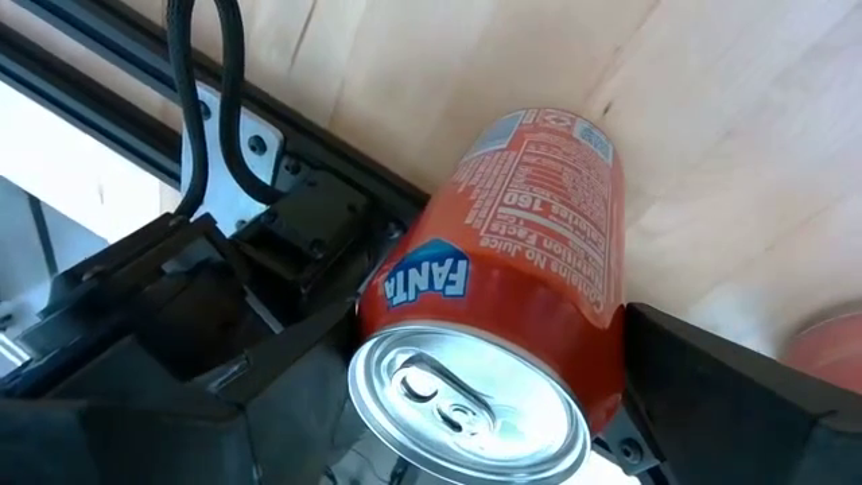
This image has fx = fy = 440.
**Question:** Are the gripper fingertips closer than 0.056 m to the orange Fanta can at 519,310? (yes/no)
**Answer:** Yes.

